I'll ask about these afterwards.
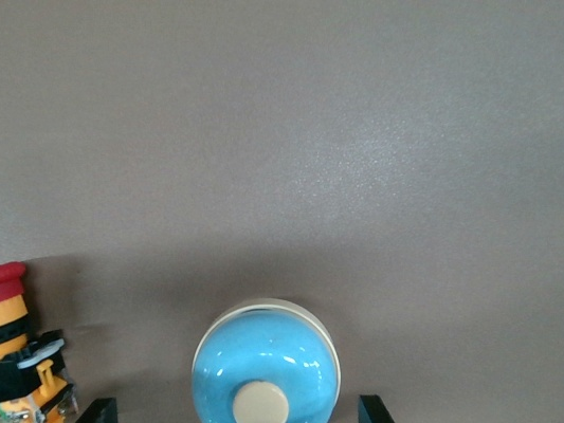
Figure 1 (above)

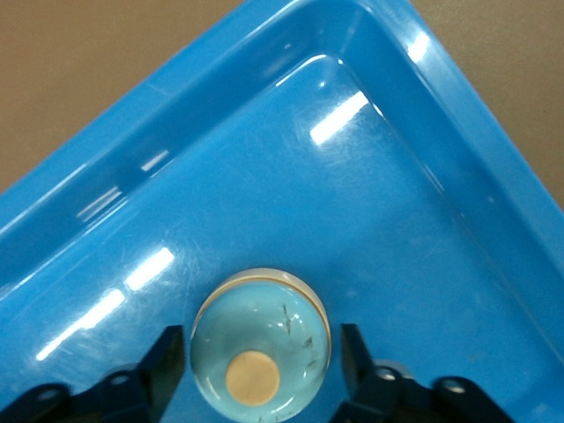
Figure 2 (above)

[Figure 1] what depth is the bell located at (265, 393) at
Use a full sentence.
The camera is separated from the bell located at (265, 393) by 0.146 metres.

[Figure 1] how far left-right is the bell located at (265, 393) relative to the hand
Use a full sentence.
Centering the tool tip on the bell located at (265, 393) calls for a sideways translation of 0.011 metres right.

